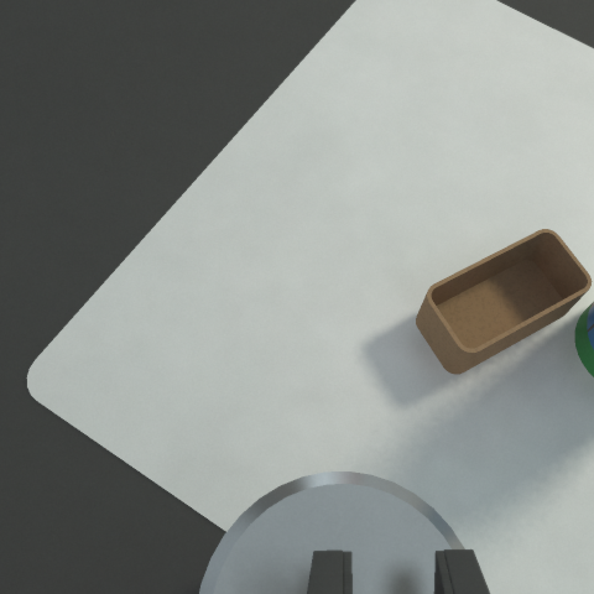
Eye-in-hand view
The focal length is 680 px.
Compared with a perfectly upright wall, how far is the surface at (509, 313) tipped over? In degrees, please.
90°
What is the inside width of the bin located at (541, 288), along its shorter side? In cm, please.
3.2 centimeters
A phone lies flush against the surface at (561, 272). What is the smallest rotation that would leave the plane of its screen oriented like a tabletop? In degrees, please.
90°
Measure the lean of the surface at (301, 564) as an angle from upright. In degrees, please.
90°
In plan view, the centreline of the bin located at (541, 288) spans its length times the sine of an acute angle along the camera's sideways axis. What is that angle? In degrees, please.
60°
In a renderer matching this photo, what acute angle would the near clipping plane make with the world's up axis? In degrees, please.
65°
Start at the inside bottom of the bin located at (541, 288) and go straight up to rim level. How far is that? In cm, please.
2.7 centimeters
